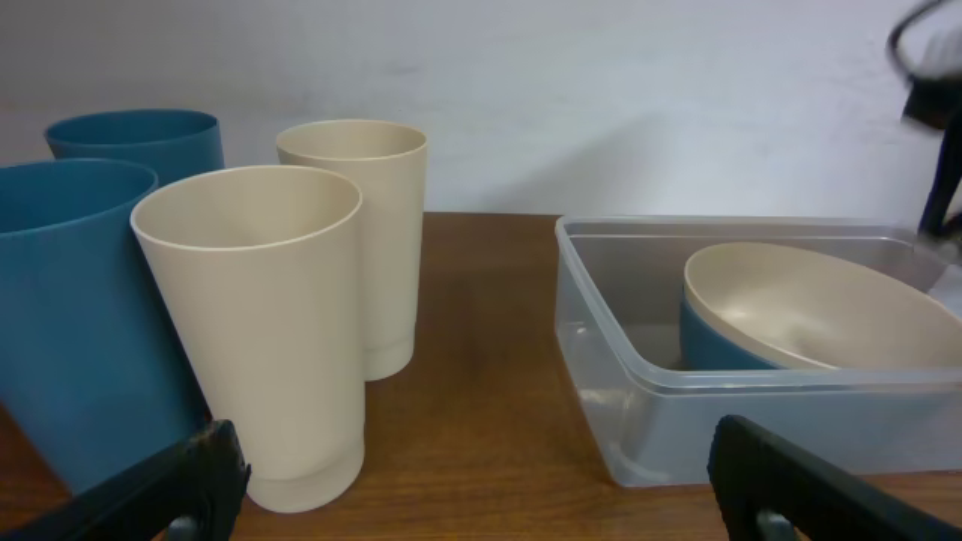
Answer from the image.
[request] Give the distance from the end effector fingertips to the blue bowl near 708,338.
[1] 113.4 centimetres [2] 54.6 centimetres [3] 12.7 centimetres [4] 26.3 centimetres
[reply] 4
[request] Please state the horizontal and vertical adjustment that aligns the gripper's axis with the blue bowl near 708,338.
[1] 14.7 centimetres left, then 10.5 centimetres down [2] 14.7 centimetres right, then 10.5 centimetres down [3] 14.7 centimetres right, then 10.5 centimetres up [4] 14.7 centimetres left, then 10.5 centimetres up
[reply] 2
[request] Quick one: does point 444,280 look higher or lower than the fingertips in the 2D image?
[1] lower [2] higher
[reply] 2
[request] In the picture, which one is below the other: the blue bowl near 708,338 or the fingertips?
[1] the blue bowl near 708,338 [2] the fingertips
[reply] 2
